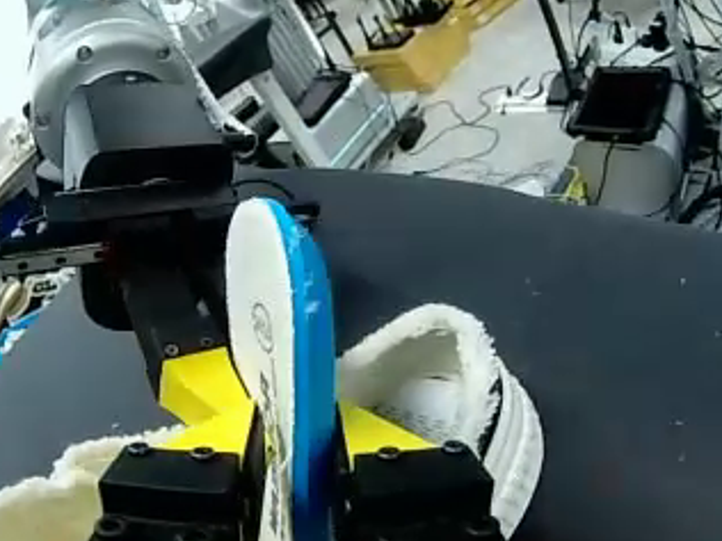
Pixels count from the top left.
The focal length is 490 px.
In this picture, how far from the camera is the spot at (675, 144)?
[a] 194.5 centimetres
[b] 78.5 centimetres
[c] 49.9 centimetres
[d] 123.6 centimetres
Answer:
b
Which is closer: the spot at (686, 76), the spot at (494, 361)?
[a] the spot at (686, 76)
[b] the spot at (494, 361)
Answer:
b
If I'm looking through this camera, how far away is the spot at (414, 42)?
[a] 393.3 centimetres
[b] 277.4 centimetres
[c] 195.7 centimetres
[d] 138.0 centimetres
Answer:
c
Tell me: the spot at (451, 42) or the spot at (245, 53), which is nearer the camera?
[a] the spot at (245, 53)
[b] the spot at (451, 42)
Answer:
a
